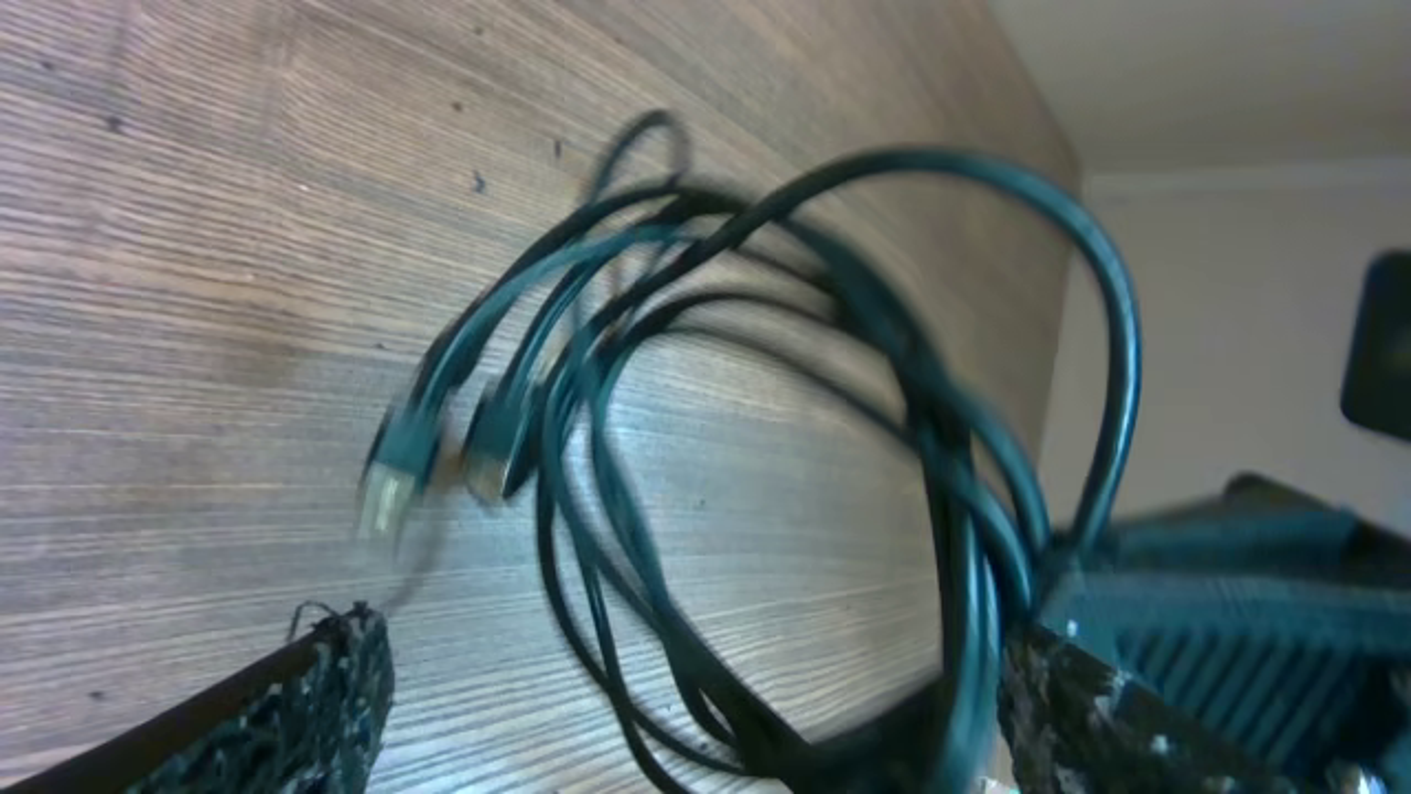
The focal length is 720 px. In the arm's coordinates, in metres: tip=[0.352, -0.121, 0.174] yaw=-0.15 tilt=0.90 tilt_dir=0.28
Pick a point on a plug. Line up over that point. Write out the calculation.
Plug: pixel (400, 444)
Going straight down, the gripper lands at: (239, 453)
Gap right in the picture ≈ 0.050 m
Gap up in the picture ≈ -0.004 m
Picture right, in the arm's axes = (cos(yaw), sin(yaw)) = (cos(-0.15), sin(-0.15)) = (0.989, -0.149)
Picture up, in the arm's axes = (-sin(yaw), cos(yaw)) = (0.149, 0.989)
Move = gap right × picture right + gap up × picture up = 0.050 × (0.989, -0.149) + (-0.004) × (0.149, 0.989) = (0.049, -0.011) m
Target = tip + move = (0.352, -0.121) + (0.049, -0.011) = (0.401, -0.132) m
Length of the move = √(0.049² + (-0.011)²) = 0.050 m
Already lined up (within 0.02 m)? 0.050 ≥ 0.02, so no
